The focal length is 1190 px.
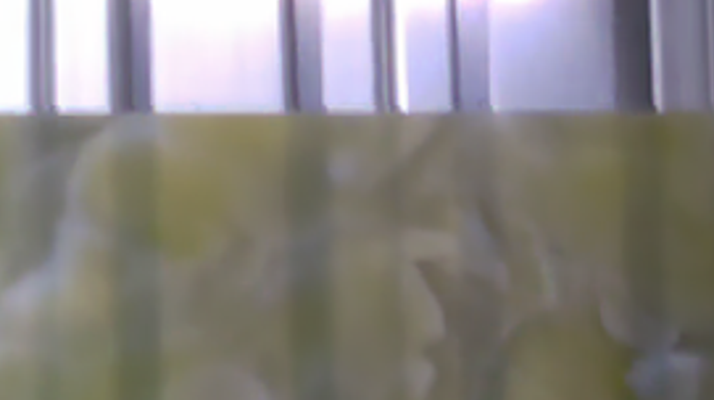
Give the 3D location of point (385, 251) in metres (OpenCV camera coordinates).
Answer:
(0.007, 0.012, 0.285)

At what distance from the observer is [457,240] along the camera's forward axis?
283 mm

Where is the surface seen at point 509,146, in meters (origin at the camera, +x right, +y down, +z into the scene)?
(0.036, -0.013, 0.284)

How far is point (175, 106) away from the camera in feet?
0.968

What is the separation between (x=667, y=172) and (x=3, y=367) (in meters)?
0.162

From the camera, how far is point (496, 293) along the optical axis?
281 millimetres

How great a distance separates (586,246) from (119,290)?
0.110 m

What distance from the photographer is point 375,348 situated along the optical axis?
282 mm

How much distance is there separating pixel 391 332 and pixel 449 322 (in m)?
0.014

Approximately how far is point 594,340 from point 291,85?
9.5 cm

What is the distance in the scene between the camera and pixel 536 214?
0.924 ft

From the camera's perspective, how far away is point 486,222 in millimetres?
283

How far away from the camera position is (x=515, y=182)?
0.283m

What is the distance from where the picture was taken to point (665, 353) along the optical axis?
275 mm

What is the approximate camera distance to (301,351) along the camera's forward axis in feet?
0.932

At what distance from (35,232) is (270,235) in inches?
2.13

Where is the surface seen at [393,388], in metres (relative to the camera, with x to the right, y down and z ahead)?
(0.008, 0.044, 0.281)

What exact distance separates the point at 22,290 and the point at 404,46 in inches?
4.18
